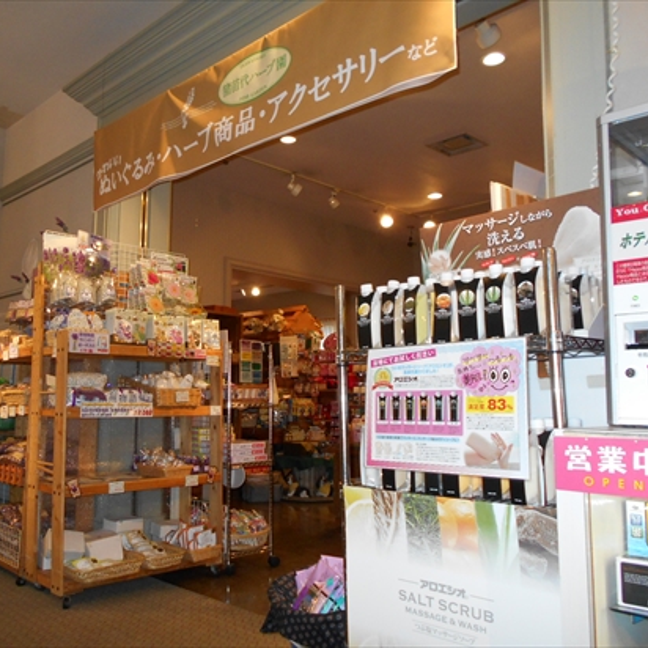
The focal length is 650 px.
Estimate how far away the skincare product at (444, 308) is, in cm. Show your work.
Opposite edges: (446, 273), (445, 342)
Actual size ~ 17.1 cm
Size in the image = sqrt((446 - 445)**2 + (342 - 273)**2) = 69 px
Depth = focal length * actual size / size in the image = 650 * 17.1 / 69 = 161.1 cm
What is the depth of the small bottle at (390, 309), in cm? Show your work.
Opposite edges: (391, 280), (386, 346)
Actual size ~ 17.6 cm
Size in the image = sqrt((391 - 386)**2 + (346 - 280)**2) = 66 px
Depth = focal length * actual size / size in the image = 650 * 17.6 / 66 = 173.3 cm
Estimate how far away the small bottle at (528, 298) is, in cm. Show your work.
Opposite edges: (536, 261), (540, 334)
Actual size ~ 16.4 cm
Size in the image = sqrt((540 - 536)**2 + (334 - 261)**2) = 73 px
Depth = focal length * actual size / size in the image = 650 * 16.4 / 73 = 146.0 cm
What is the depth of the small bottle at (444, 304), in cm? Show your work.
Opposite edges: (445, 273), (445, 342)
Actual size ~ 17.0 cm
Size in the image = 342 - 273 = 69 px
Depth = focal length * actual size / size in the image = 650 * 17.0 / 69 = 160.1 cm
